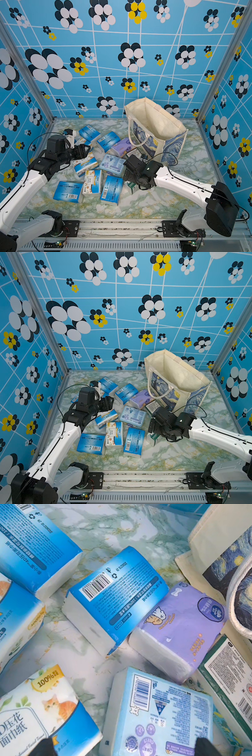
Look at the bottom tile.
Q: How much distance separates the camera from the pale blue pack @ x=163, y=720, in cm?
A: About 27.7 cm.
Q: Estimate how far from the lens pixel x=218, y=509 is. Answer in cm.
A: About 34.3 cm.
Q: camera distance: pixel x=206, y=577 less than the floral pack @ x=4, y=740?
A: No.
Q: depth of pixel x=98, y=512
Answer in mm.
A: About 428 mm.
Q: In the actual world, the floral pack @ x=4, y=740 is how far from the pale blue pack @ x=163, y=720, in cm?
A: About 17.5 cm.
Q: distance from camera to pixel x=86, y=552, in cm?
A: About 38.4 cm.
